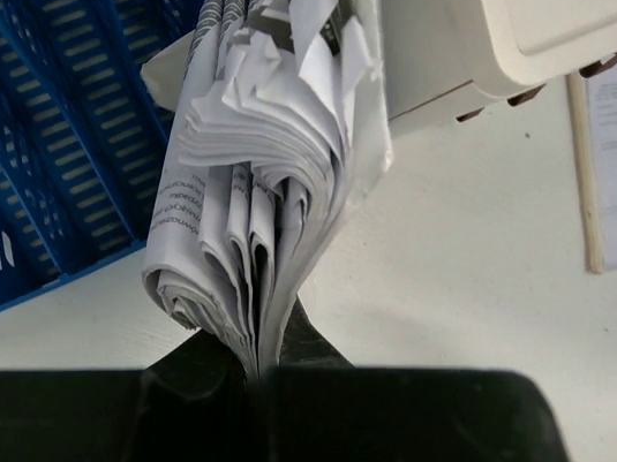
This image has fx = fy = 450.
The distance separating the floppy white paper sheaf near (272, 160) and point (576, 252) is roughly 22.9 in.
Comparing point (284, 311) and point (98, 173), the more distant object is point (98, 173).
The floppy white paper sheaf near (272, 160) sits 3.7 in from the camera.
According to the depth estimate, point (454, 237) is 20.5 in from the camera.
